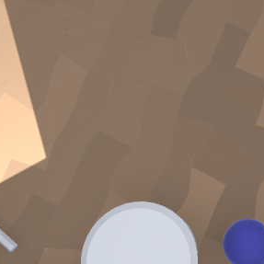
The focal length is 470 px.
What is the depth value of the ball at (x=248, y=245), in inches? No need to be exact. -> 13in.
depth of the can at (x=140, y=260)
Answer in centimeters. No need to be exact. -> 26cm.
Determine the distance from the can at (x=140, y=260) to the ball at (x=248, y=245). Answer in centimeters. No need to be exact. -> 11cm.
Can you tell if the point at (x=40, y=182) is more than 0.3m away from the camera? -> Yes.
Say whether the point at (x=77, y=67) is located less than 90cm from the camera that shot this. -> Yes.
